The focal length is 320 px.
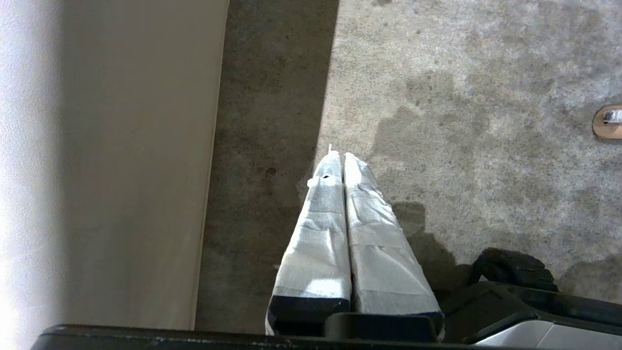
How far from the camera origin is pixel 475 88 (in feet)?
1.693

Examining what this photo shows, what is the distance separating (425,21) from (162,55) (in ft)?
1.469

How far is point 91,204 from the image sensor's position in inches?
5.68

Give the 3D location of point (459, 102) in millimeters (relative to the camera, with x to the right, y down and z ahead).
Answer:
(248, -131, 520)

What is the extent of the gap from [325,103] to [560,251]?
1.637 feet

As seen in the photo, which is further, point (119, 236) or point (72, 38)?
point (119, 236)

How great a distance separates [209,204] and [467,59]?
0.497 metres

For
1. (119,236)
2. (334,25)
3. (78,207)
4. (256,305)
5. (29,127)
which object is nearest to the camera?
(29,127)

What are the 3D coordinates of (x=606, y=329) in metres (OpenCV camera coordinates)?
(0.296, 0.148, 0.316)

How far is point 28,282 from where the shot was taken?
125mm

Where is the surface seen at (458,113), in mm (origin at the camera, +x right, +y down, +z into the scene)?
(247, -114, 523)

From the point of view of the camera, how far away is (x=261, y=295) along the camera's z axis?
1.920 ft

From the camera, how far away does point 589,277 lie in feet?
1.876

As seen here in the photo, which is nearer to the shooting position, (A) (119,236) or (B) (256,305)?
(A) (119,236)

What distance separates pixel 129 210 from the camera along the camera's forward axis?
7.07 inches

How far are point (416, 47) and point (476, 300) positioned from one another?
38.3cm

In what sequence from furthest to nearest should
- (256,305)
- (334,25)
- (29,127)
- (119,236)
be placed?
(256,305), (334,25), (119,236), (29,127)

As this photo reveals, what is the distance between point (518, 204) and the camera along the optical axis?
54.9cm

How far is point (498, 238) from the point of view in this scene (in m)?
0.561

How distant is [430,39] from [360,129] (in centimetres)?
18.0

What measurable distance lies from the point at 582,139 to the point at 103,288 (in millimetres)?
687

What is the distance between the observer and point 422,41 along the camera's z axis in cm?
50.5

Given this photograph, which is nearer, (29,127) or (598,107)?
(29,127)
